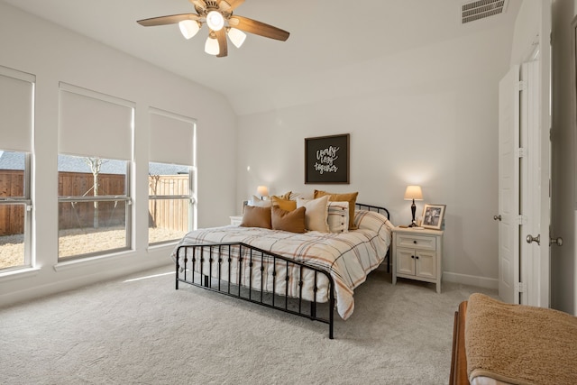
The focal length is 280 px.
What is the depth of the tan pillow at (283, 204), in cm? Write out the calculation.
Edge pixels: (271, 201), (296, 207)
True size ≈ 36.6 cm
Size in pixels = √((296 - 271)² + (207 - 201)²) = 26 px
Depth = focal length × true size / size in pixels = 280 × 36.6 / 26 = 394.2 cm
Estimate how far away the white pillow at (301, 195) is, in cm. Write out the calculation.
Edge pixels: (289, 195), (313, 195)
True size ≈ 37.1 cm
Size in pixels = 313 - 289 = 24 px
Depth = focal length × true size / size in pixels = 280 × 37.1 / 24 = 432.8 cm
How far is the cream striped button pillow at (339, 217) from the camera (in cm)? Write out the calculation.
Edge pixels: (338, 201), (338, 232)
True size ≈ 38.5 cm
Size in pixels = 232 - 201 = 31 px
Depth = focal length × true size / size in pixels = 280 × 38.5 / 31 = 347.7 cm
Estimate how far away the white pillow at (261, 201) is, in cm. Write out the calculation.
Edge pixels: (248, 200), (271, 204)
True size ≈ 34.0 cm
Size in pixels = √((271 - 248)² + (204 - 200)²) = 23 px
Depth = focal length × true size / size in pixels = 280 × 34.0 / 23 = 413.9 cm
